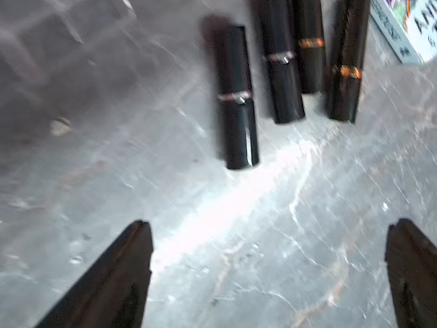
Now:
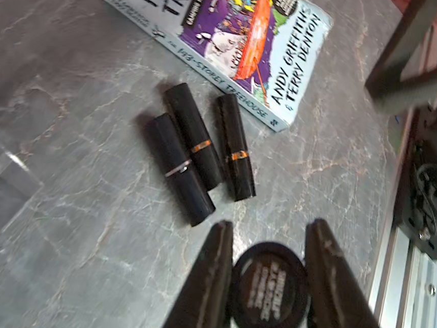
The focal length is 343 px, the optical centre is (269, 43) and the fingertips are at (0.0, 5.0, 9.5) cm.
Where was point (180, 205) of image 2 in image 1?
[269, 95]
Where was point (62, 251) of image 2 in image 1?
[144, 87]
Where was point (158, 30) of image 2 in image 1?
out of view
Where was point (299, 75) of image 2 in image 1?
out of view
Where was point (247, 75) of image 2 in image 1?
out of view
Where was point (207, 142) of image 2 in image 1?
[319, 42]
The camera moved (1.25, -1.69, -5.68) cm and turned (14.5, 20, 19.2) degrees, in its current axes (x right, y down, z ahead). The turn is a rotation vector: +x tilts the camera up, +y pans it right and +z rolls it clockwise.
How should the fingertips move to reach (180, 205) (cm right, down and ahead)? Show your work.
Same point in image 1: (269, 95)
Lens distortion: small
With the camera's turn undone = (269, 95) rotated by (-14.5, -20, -19.2) degrees = (177, 213)
Disparity in y = 213 − 205 = 8 px, too small to triangulate
Estimated depth ≈ 25.1 cm
Right of the camera ≈ -6.5 cm
Down from the camera ≈ 11.1 cm
Offset = (right, down, depth) − fingertips = (-6.5, 11.1, 25.1) − (0.0, 5.0, 9.5) = (-6.5, 6.1, 15.6) cm
Is that point where the fingertips would close? no
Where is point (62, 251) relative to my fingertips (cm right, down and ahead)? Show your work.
Same point in image 1: (144, 87)
Lens distortion: small
With the camera's turn undone = (144, 87) rotated by (-14.5, -20, -19.2) degrees = (10, 279)
Disparity in x = 10 − 62 = -52 px
Pixels from centre = 10 − 269 = -259 px
Depth = (focal length × move right − pixels from centre × move ahead) / disparity = (343 × 1.25 − (-259) × (-5.68)) / (-52) = (428.75 − 1471.12) / (-52) = -1042.37 / (-52) = 20.0 cm
Right of the camera ≈ -12.1 cm
Down from the camera ≈ 11.4 cm
Offset = (right, down, depth) − fingertips = (-12.1, 11.4, 20.0) − (0.0, 5.0, 9.5) = (-12.1, 6.4, 10.5) cm
Is that point where the fingertips would close? no
